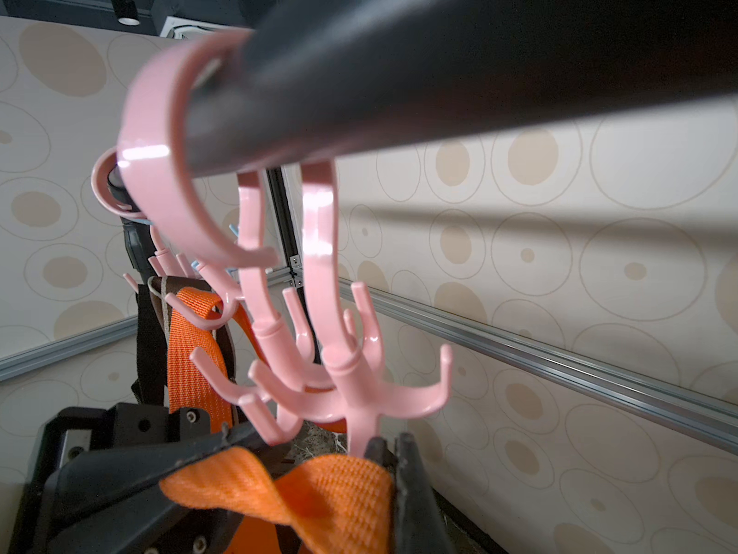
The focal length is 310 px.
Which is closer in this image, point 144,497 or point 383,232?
point 144,497

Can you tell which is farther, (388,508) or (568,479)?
(568,479)

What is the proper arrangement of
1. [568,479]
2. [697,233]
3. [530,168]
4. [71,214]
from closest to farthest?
[697,233] < [530,168] < [568,479] < [71,214]

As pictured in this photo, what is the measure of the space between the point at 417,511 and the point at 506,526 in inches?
27.50

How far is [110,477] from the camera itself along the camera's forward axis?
12.8cm

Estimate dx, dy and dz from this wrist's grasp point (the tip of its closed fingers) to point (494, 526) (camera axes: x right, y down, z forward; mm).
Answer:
(247, 417, 511)

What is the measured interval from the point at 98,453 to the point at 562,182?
0.409m

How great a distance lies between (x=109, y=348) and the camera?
27.35 inches

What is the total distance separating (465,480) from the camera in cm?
63.2

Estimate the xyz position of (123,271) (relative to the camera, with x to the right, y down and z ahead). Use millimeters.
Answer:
(-507, -11, 685)

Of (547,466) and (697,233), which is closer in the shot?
(697,233)

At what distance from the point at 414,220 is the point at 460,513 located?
0.593 meters

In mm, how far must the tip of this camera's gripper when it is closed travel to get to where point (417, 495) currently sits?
25

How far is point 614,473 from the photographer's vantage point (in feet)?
1.256

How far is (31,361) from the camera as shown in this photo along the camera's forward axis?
2.006 ft

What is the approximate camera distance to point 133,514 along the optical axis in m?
0.117

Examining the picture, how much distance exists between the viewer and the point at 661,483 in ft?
1.118

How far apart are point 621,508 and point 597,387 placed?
0.619 ft

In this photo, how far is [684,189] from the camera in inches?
9.86

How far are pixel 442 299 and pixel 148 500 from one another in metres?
0.455

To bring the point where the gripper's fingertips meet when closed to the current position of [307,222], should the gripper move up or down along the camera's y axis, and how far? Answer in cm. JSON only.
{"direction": "up", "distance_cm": 6.3}

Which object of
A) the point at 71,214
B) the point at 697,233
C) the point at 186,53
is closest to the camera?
the point at 186,53

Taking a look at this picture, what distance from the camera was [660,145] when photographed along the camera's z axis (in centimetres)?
25.5

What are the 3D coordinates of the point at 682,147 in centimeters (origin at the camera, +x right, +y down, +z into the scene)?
(27.0, -10.4, 24.4)

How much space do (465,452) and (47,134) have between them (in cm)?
94.1

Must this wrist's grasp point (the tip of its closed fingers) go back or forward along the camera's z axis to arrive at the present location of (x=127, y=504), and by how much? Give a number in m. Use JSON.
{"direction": "forward", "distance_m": 0.025}

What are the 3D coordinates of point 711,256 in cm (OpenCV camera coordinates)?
(30.3, -1.7, 25.0)
